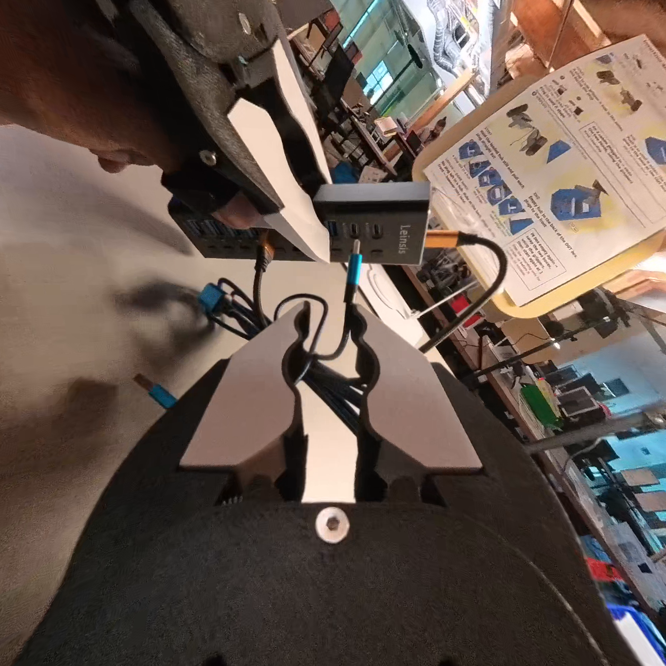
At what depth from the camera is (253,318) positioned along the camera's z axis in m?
0.192

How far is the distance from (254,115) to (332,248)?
3.31 inches

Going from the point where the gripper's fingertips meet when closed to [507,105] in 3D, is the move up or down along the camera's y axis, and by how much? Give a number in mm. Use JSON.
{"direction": "up", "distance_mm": 343}

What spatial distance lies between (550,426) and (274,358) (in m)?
2.433

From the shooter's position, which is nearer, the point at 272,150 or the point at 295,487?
the point at 272,150

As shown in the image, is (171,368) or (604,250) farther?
(604,250)

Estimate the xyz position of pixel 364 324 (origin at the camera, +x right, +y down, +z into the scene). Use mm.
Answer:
(13, -4, 119)

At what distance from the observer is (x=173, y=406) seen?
79 millimetres

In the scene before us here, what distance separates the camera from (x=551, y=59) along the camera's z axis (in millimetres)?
3955

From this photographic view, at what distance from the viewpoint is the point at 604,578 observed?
116.84 inches

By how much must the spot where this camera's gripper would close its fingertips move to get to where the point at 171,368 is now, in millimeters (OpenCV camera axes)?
(-96, 35, 15)

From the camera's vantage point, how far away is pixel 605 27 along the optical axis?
292.1 centimetres

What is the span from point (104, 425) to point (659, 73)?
84.3 cm

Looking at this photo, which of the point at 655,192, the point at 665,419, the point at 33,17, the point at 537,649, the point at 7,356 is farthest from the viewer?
the point at 665,419

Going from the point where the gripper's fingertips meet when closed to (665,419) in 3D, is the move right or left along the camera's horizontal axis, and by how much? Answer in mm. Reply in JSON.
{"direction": "right", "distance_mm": 555}

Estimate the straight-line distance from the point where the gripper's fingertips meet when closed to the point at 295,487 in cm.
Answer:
12.3

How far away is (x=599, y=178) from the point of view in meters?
0.409

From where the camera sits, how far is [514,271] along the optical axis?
447 millimetres

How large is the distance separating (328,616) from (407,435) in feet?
0.131

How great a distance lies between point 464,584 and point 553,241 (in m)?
0.526

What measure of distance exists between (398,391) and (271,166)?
112mm

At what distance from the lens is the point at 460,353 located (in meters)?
1.681

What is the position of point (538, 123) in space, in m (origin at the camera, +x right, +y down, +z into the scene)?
(0.314, -0.320, 0.426)

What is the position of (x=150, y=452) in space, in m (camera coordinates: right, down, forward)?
(-0.043, 0.028, 0.066)

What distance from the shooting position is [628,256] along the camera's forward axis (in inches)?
15.96

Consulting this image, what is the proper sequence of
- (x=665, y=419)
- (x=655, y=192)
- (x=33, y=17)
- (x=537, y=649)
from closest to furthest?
(x=537, y=649)
(x=33, y=17)
(x=655, y=192)
(x=665, y=419)

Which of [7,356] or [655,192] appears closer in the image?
[7,356]
